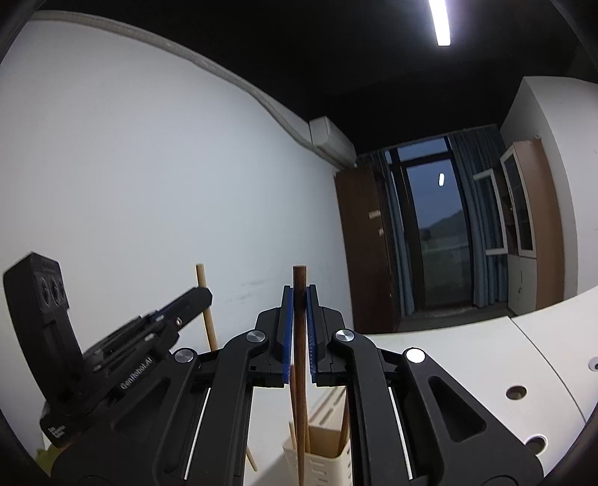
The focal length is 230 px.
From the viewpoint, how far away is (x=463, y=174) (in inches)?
95.23

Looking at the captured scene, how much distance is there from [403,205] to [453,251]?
3.207 feet

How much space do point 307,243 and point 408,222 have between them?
194.6 centimetres

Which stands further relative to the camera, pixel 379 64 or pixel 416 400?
pixel 379 64

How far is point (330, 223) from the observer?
2.142m

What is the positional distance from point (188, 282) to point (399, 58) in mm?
2512

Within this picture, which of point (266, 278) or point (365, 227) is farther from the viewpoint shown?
point (365, 227)

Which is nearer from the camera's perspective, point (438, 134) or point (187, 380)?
point (187, 380)

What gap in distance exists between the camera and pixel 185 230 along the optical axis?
90.6cm

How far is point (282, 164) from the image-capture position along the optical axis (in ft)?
5.482

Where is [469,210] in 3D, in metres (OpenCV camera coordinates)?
(2.227, -0.316, 2.372)

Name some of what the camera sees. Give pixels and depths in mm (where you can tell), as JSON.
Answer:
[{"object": "dark stick", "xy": [299, 336], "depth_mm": 117}, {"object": "cream holder", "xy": [318, 460]}]

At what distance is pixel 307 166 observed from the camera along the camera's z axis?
2017mm

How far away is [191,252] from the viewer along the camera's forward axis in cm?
91.2

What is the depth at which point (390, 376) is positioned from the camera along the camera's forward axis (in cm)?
6.4

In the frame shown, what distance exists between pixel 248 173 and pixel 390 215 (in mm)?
2153

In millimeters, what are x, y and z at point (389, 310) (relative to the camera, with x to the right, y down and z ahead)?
(879, 733, 2011)

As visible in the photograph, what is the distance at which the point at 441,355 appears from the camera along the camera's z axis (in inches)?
21.54
